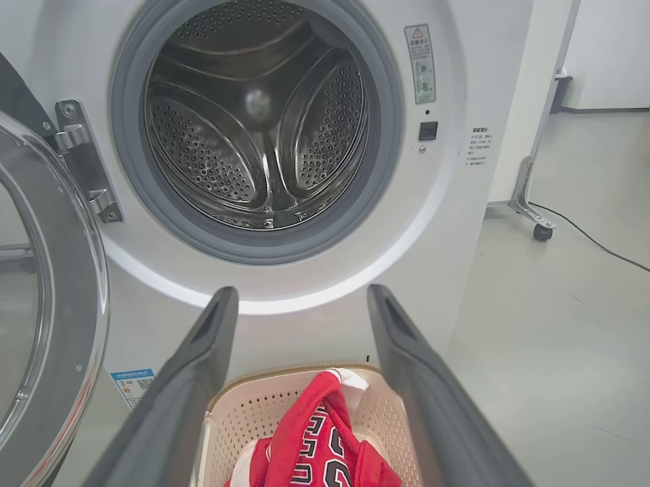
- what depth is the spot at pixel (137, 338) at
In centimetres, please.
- It's about 45.9 centimetres away.
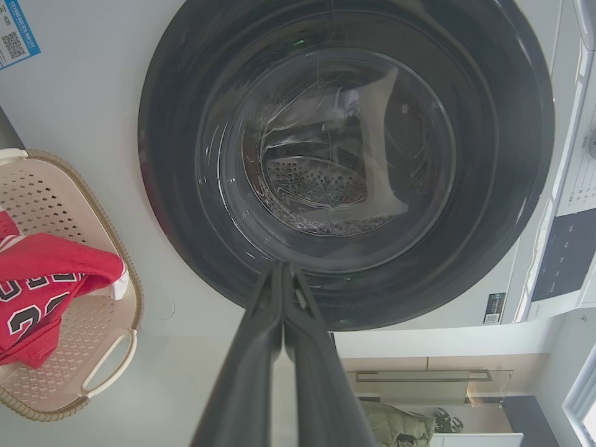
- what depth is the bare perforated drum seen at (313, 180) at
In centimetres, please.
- It's about 42.3 centimetres away.
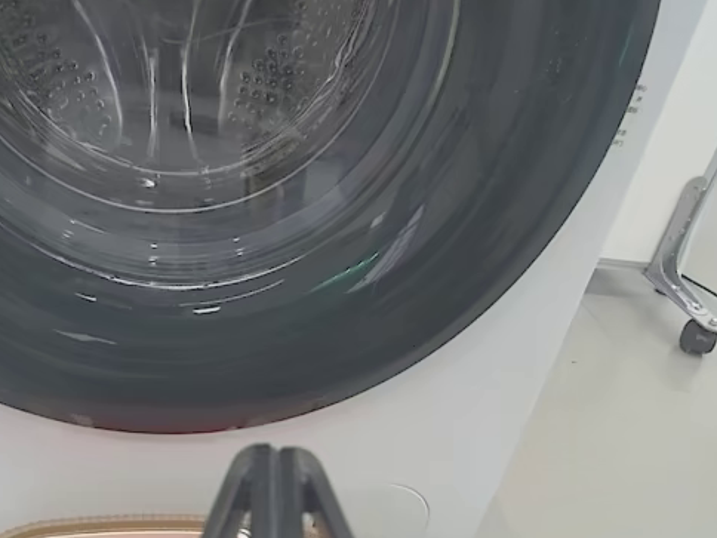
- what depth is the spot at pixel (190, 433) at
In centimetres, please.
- It's about 44.1 centimetres away.
